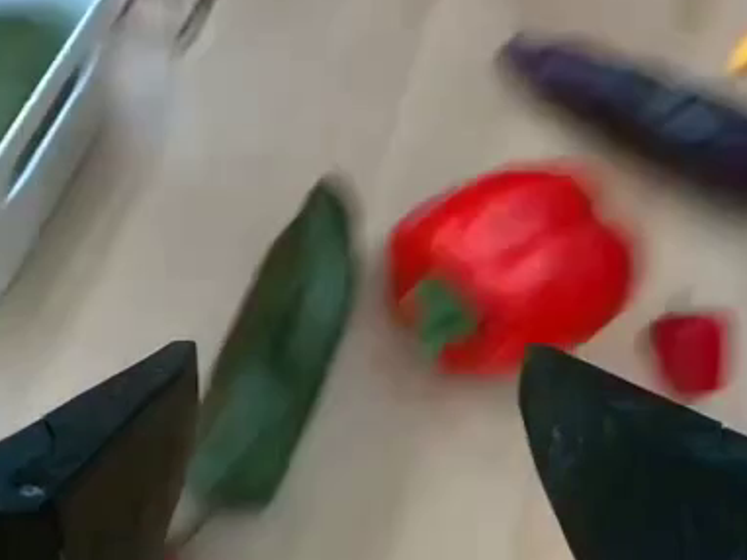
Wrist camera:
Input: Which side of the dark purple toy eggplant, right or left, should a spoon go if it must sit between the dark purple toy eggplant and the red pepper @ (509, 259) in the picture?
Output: Left
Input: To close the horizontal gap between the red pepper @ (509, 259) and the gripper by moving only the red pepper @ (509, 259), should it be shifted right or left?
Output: Left
